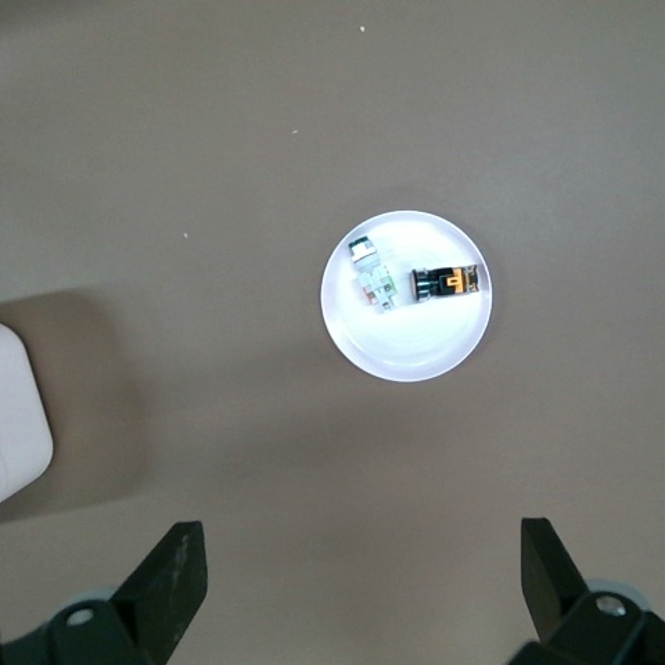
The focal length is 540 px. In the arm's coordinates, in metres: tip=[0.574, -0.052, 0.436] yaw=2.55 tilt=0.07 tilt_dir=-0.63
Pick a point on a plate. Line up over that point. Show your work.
Plate: pixel (417, 340)
Where the gripper would land: (412, 343)
Offset right in the image ≈ 0.005 m
Offset up in the image ≈ 0.003 m
Image right, in the arm's axes = (cos(yaw), sin(yaw)) = (cos(2.55), sin(2.55)) = (-0.830, 0.558)
Image up, in the arm's axes = (-sin(yaw), cos(yaw)) = (-0.558, -0.830)
Move = offset right · image right + offset up · image up = 0.005 · (-0.830, 0.558) + 0.003 · (-0.558, -0.830) = (-0.006, 0.000) m
New position = tip + move = (0.574, -0.052) + (-0.006, 0.000) = (0.568, -0.052) m
Distance to move = √((-0.006)² + 0.000²) = 0.006 m
Lined up to begin with (within 0.02 m)? 0.006 < 0.02, so yes
